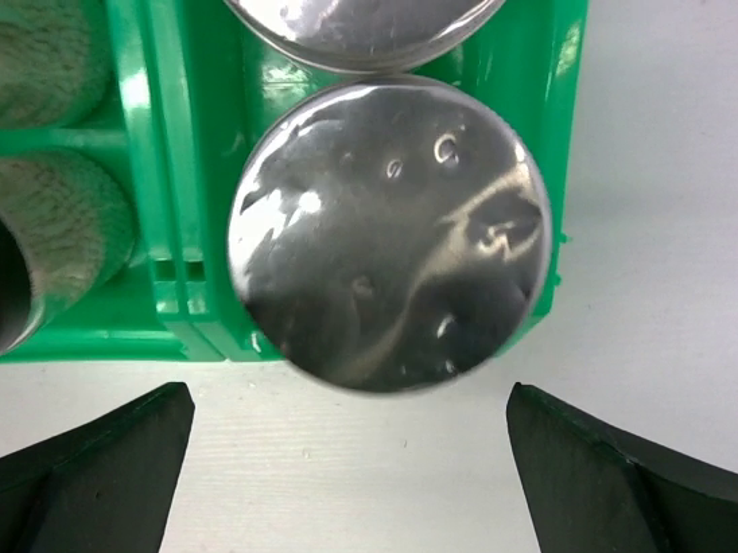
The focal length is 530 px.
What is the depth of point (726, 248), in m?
0.24
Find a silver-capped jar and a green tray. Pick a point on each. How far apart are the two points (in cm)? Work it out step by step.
Silver-capped jar: pixel (391, 232), depth ≈ 12.3 cm
Green tray: pixel (202, 86), depth ≈ 15.6 cm
Gap in the image plane ≈ 7.2 cm
Depth gap = 15.6 - 12.3 = 3.3 cm
Straight-line distance = sqrt(gap in the image plane^2 + depth gap^2) = sqrt(7.2^2 + 3.3^2) = 7.9 cm
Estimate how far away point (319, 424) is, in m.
0.28
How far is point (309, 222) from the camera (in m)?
0.12
